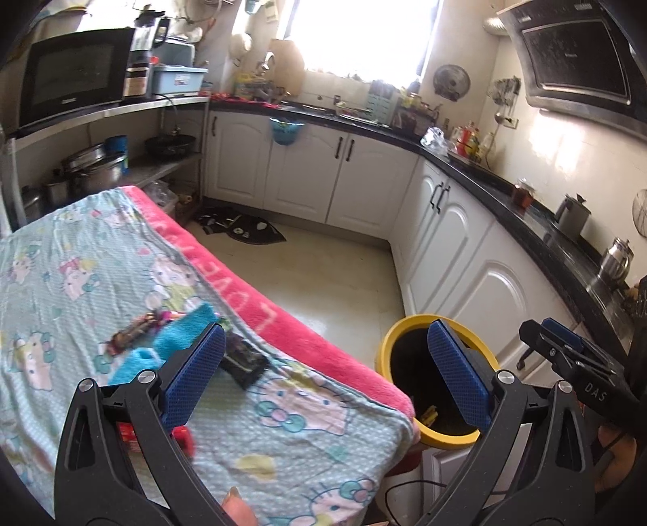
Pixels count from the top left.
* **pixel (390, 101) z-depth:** 153.3 centimeters
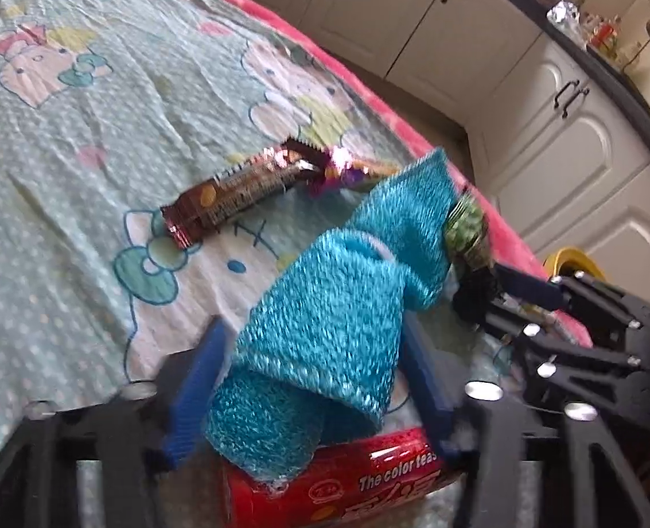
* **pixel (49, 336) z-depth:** 9.9 centimeters
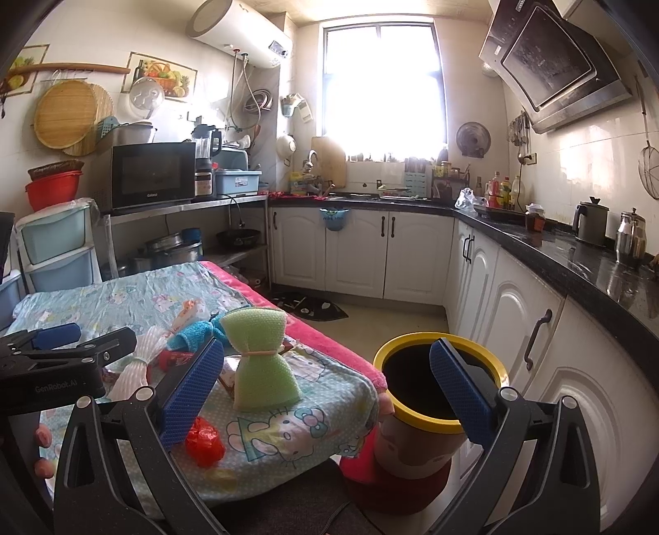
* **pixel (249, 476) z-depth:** 18.9 centimeters
